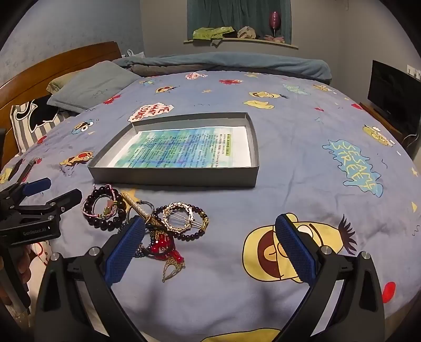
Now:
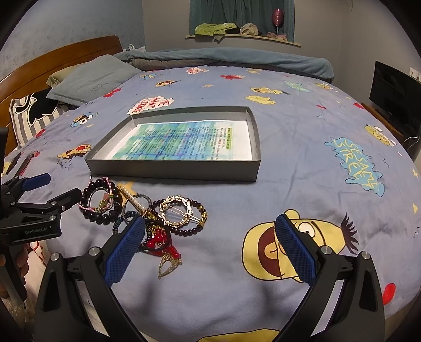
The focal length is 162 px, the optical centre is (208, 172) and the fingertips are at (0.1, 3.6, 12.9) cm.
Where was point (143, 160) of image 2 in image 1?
[145, 167]
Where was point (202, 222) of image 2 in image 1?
[204, 227]
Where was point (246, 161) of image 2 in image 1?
[245, 168]
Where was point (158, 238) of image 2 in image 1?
[161, 243]
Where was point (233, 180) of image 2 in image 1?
[233, 186]
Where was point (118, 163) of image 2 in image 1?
[120, 170]
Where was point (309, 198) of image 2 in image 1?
[307, 202]
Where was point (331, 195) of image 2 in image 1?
[328, 198]
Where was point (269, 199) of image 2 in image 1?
[268, 204]
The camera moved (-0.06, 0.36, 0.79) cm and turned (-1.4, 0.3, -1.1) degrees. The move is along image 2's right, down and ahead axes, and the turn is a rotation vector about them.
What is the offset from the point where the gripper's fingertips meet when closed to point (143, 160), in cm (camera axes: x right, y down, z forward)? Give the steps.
In image 1: (145, 167)
Lens distortion: small
With the camera's turn undone = (145, 167) rotated by (1.4, -0.3, 1.1) degrees = (144, 162)
Shift in y = 162 - 160 = 2 px, too small to triangulate
Depth ≈ 20.9 cm
Right of the camera ≈ -9.0 cm
Down from the camera ≈ -1.7 cm
From the fingertips = (right, down, depth) - fingertips = (-9.0, -1.7, 20.9) - (0.1, 3.6, 12.9) = (-9.1, -5.3, 8.0) cm
Between the fingers? no
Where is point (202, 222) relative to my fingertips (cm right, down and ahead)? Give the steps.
In image 1: (204, 227)
Lens distortion: small
With the camera's turn undone = (204, 227) rotated by (1.4, -0.3, 1.1) degrees = (202, 223)
Shift in y = 223 - 222 = 1 px, too small to triangulate
Depth ≈ 17.7 cm
Right of the camera = (x - centre x) * depth / focal length = (202 - 208) * 17.7 / 162 = -0.7 cm
Down from the camera = (y - centre y) * depth / focal length = (222 - 172) * 17.7 / 162 = 5.5 cm
From the fingertips = (right, down, depth) - fingertips = (-0.7, 5.5, 17.7) - (0.1, 3.6, 12.9) = (-0.8, 1.9, 4.8) cm
Between the fingers? no
